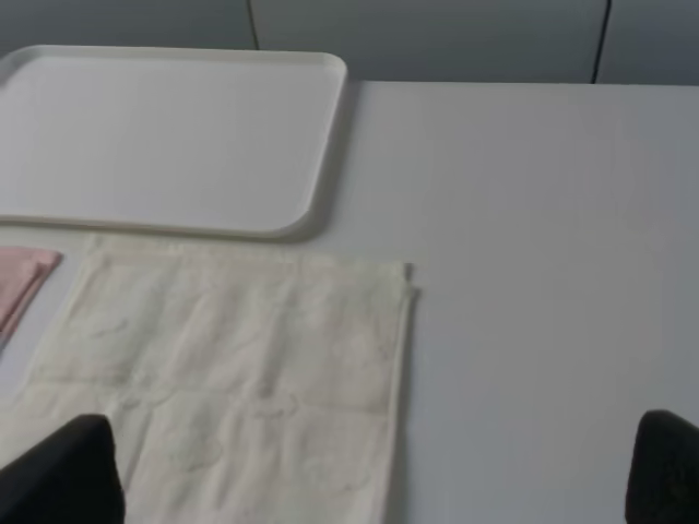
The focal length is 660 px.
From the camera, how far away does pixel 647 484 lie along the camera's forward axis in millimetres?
110

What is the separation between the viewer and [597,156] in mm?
547

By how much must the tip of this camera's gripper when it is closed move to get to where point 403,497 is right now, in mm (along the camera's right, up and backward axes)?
(27, -101, -257)

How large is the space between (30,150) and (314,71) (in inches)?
10.70

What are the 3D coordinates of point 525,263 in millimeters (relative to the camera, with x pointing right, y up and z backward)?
(126, 1, -481)

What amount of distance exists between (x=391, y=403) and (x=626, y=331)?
163 millimetres

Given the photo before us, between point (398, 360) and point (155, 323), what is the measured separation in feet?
0.562

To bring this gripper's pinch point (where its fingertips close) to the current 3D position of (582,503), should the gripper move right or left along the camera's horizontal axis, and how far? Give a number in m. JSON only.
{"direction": "right", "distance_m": 0.125}

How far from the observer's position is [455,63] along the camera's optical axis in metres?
0.725

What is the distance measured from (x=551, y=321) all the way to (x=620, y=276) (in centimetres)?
6.5

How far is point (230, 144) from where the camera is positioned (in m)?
0.594

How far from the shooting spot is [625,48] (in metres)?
0.677

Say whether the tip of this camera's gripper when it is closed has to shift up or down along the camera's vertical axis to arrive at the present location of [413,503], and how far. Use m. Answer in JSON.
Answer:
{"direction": "down", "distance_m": 0.104}

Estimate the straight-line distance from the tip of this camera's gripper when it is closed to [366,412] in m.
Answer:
0.298

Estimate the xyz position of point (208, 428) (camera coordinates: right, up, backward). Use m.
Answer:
(-0.088, -0.100, -0.410)

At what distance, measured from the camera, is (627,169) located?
21.09 inches

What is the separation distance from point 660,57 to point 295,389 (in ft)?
1.699

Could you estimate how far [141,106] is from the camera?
635 millimetres

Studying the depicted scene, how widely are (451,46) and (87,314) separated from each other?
463 millimetres

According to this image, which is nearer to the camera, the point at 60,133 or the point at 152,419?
the point at 152,419

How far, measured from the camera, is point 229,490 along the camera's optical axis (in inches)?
15.11

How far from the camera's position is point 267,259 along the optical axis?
499 mm

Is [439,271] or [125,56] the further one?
[125,56]

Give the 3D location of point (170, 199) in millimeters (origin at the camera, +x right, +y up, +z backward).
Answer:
(-150, 55, -554)

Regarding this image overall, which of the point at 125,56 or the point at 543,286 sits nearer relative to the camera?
the point at 543,286
